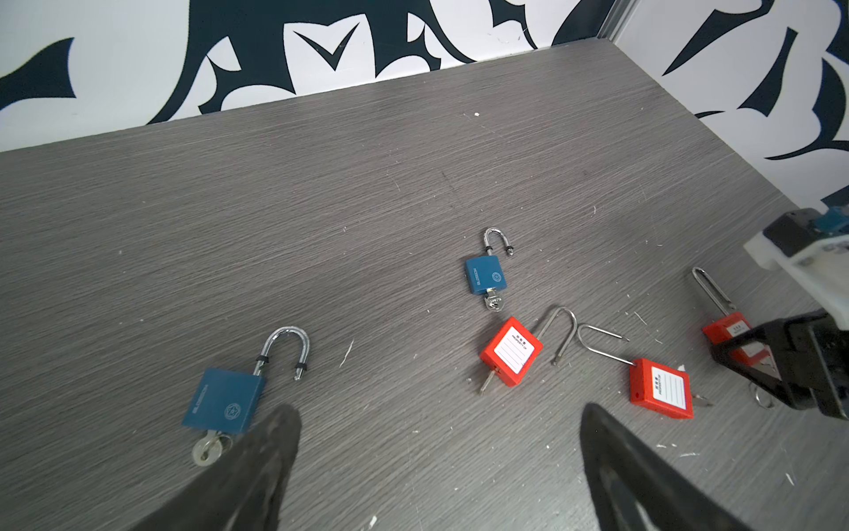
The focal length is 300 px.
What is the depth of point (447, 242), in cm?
33.9
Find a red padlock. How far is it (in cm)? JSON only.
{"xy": [732, 325], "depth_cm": 32.0}
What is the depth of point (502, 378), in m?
0.273
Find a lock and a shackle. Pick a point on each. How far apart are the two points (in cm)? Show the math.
Lock: pixel (484, 273), depth ≈ 31.2 cm
Shackle: pixel (296, 330), depth ≈ 26.5 cm
Offset across the image ≈ 18.2 cm
Depth offset = 31.2 − 26.5 = 4.7 cm
Total distance = √(offset across the image² + depth offset²) = √(18.2² + 4.7²) = 18.8 cm
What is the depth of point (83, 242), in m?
0.283
